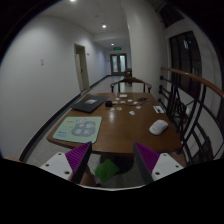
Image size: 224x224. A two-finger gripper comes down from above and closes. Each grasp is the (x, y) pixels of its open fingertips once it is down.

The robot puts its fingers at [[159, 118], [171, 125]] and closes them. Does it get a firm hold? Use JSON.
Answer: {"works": false, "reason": "misses"}

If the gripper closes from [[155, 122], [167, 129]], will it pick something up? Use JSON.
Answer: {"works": true}

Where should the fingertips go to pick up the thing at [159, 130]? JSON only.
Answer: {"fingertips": [[152, 124], [164, 132]]}

